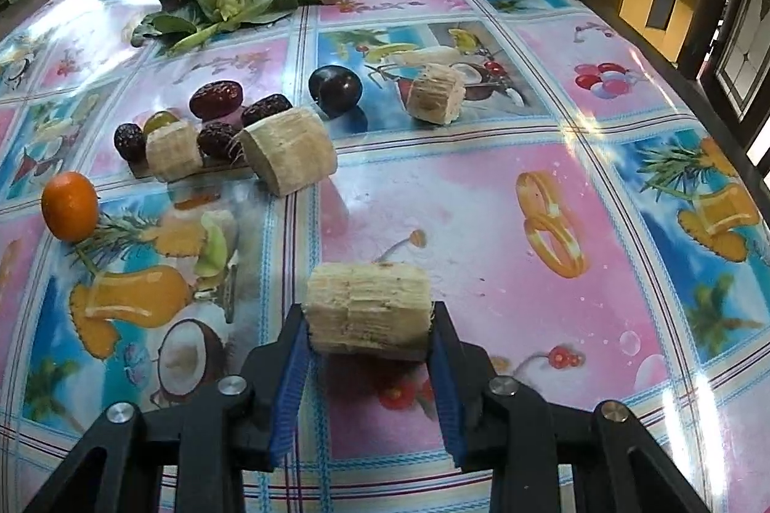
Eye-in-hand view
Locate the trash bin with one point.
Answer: Not in view
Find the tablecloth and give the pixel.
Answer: x=584, y=136
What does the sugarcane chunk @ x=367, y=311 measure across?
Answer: 0.04 m
